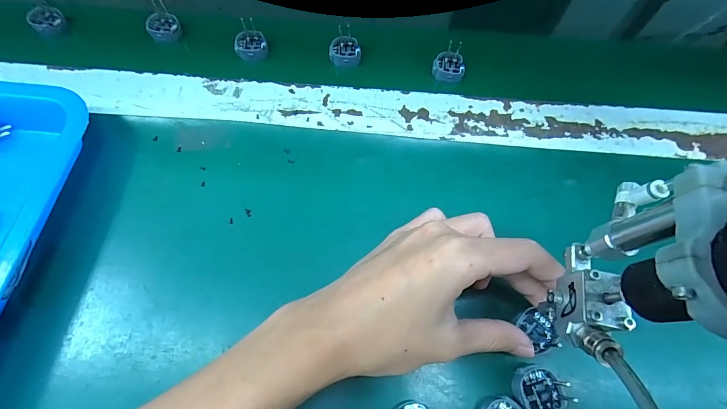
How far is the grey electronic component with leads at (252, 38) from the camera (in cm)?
32.4
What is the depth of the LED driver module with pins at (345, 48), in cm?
32.4
